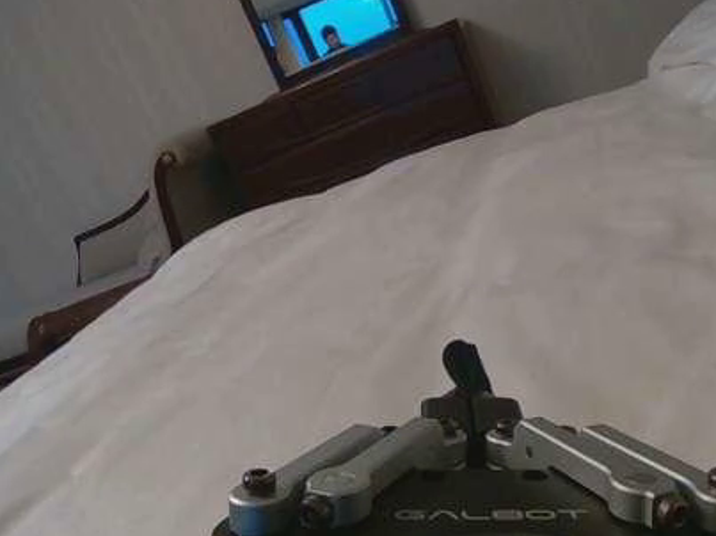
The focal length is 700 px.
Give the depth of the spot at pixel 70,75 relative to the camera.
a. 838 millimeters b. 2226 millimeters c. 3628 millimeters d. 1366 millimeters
c
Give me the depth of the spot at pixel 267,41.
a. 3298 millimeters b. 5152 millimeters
a
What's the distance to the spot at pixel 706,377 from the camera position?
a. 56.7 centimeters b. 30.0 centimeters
b
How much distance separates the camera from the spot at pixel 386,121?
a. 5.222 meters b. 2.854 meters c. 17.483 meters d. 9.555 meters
b
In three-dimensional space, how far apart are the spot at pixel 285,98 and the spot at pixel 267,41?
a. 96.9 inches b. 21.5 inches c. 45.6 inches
b
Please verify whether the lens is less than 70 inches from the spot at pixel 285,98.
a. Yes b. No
b
